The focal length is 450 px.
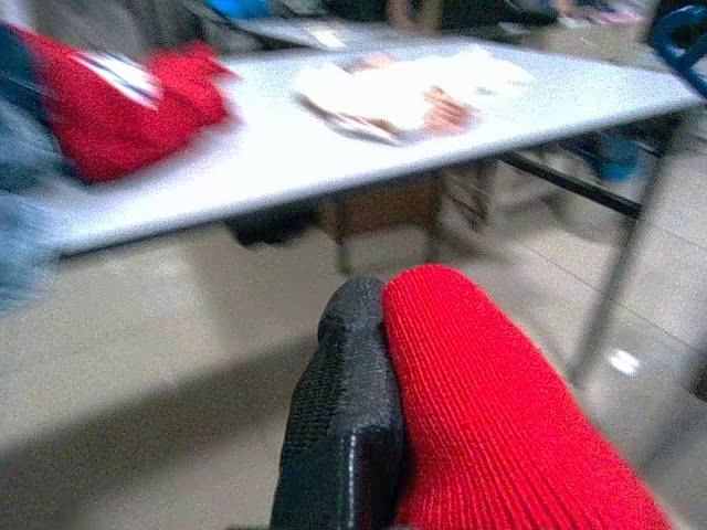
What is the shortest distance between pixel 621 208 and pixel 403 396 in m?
0.960

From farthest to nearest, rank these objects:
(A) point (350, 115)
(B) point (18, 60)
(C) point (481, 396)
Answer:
(A) point (350, 115)
(B) point (18, 60)
(C) point (481, 396)

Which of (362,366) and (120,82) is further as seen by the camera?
(120,82)

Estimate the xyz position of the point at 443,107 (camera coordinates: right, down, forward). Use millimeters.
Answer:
(104, -193, 549)

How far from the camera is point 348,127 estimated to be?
527 mm

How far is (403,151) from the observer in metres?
0.470

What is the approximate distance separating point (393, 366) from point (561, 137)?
56.9 cm

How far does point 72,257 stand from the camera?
323 mm

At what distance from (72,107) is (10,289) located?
0.563 ft

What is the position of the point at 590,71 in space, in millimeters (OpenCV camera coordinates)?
(417, -350, 805)

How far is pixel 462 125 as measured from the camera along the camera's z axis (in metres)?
0.530

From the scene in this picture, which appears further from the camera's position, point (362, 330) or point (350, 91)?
point (350, 91)

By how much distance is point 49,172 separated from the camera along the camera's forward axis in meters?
0.391

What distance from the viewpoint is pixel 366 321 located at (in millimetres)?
74

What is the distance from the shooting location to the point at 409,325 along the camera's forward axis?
69 millimetres

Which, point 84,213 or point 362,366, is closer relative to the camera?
point 362,366

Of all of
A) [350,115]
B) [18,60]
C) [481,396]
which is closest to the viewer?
[481,396]

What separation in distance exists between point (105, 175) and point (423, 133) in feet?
1.078

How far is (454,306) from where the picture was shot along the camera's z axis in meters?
0.069

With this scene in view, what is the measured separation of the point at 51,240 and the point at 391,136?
33.8cm

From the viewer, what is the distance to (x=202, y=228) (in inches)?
14.74

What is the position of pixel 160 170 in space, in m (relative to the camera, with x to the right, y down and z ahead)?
(-0.192, -0.092, 0.434)
